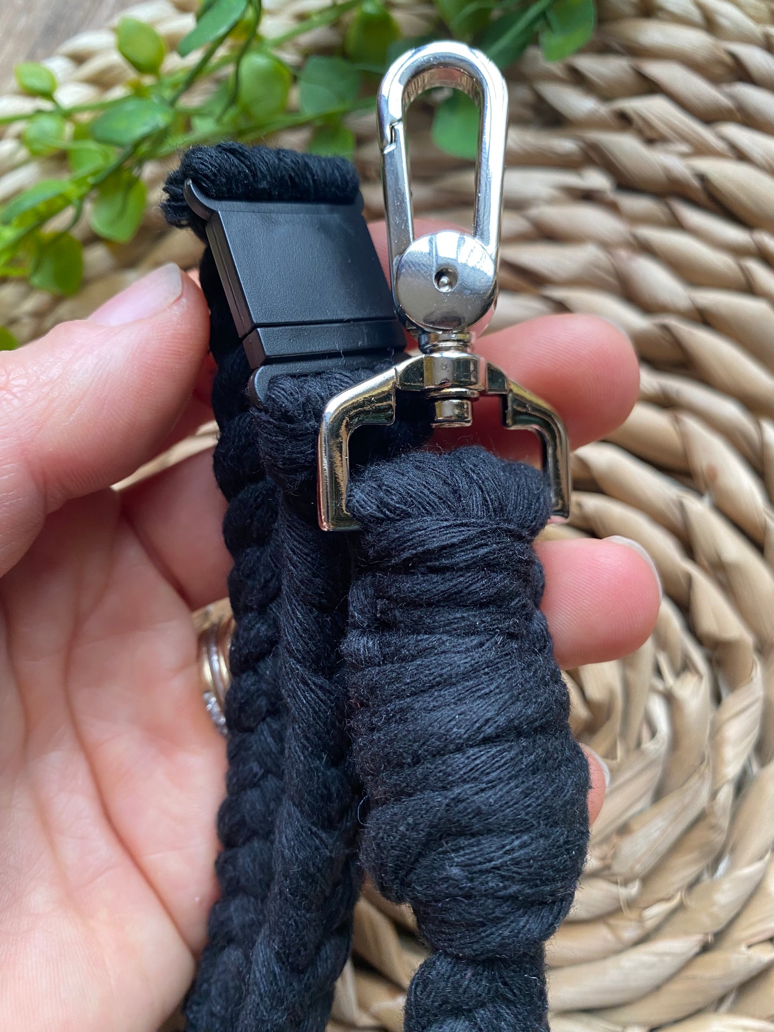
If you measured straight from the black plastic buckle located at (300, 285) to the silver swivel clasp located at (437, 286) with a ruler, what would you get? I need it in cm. 1.9
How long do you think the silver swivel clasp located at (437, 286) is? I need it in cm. 5.7
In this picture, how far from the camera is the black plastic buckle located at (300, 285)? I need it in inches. 5.6
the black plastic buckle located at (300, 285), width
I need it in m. 0.021
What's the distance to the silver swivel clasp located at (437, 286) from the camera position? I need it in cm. 13.4
